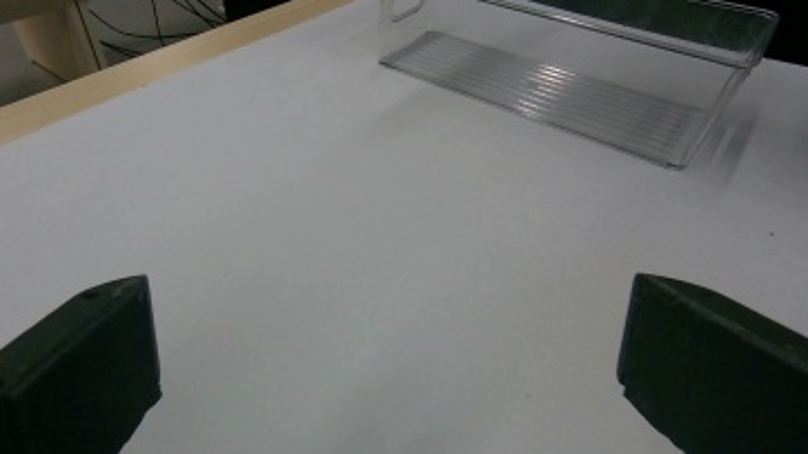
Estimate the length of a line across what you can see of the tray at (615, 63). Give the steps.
Physical size ≈ 25.1 cm
Edge pixels: (382, 26), (732, 91)
Apparent size = √((732 − 382)² + (91 − 26)²) = 356 px
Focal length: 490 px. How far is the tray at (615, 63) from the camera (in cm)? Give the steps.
Depth = focal length × physical size ÷ apparent size = 490 × 25.1 ÷ 356 = 34.5 cm
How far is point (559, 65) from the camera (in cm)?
36.6
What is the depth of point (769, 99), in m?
0.394
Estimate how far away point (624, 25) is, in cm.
35.9
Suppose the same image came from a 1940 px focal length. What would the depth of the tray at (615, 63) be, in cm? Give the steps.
Depth = focal length × physical size ÷ apparent size = 1940 × 25.1 ÷ 356 = 136.8 cm
